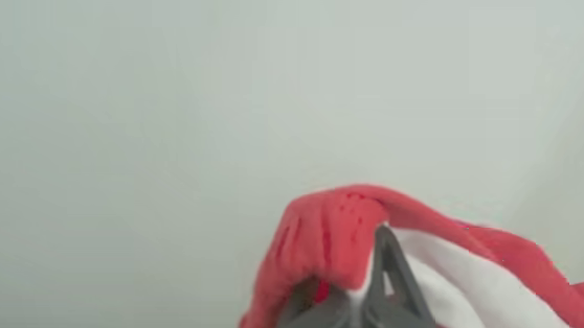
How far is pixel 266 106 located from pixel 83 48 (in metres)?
0.154

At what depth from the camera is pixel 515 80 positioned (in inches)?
22.34

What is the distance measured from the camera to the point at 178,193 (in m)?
0.476

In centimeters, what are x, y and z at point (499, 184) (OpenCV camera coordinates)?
(27.6, 2.5, 64.9)

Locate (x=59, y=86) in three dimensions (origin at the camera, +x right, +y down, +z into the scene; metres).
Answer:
(-0.168, -0.056, 0.392)

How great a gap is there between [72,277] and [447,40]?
42.4cm

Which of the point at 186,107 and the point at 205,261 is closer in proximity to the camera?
the point at 186,107

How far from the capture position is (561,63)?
22.16 inches

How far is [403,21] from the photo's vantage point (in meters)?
0.482

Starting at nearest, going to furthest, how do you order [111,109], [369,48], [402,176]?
[111,109]
[369,48]
[402,176]

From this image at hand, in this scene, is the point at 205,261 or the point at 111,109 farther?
the point at 205,261

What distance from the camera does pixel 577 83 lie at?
584mm

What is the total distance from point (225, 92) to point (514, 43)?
313 mm

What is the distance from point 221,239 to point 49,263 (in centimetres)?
15.6

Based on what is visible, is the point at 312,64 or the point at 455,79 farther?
the point at 455,79

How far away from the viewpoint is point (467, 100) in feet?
1.830

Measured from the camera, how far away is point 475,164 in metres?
0.614

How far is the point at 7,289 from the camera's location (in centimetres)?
45.0

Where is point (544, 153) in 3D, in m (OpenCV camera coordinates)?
(0.330, -0.016, 0.636)

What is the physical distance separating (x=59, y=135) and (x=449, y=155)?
0.407 meters

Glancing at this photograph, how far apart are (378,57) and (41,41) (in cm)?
28.2

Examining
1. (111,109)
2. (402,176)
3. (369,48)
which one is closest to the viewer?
(111,109)

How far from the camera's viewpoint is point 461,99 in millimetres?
555
